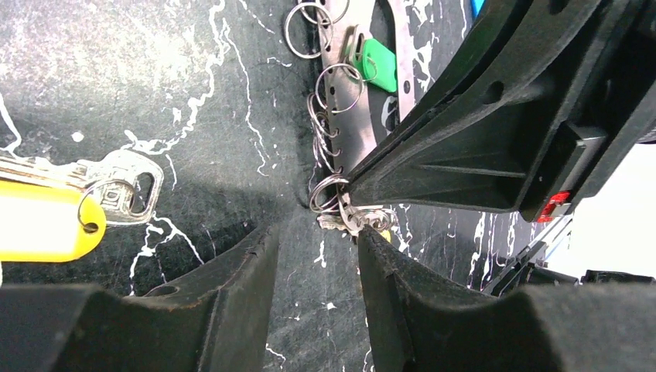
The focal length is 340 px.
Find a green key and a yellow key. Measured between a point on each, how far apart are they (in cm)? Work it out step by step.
Green key: at (377, 58), depth ≈ 18.5 cm
Yellow key: at (44, 232), depth ≈ 9.7 cm
Gap across the image ≈ 14.1 cm
Depth gap = 18.5 − 9.7 = 8.8 cm
Distance = √(gap across the image² + depth gap²) = √(14.1² + 8.8²) = 16.6 cm
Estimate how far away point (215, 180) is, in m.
0.136
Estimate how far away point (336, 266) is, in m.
0.197
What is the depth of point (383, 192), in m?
0.167
